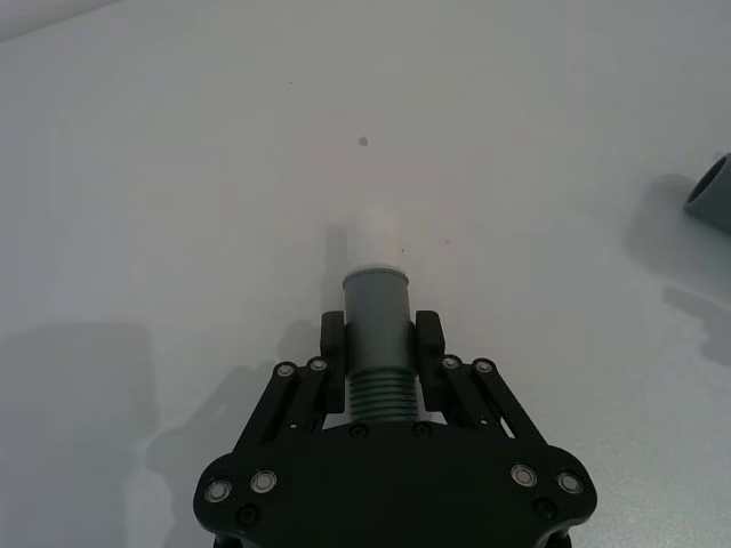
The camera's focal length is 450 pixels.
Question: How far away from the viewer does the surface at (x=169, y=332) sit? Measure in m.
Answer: 0.165 metres.

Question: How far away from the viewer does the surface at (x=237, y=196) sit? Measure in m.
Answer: 0.192 metres.

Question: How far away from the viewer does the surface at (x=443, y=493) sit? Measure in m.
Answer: 0.096 metres.

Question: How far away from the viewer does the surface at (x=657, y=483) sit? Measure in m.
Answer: 0.150 metres.

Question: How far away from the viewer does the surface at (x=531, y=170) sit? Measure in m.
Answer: 0.199 metres.

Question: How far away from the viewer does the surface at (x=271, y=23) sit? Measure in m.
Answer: 0.238 metres.

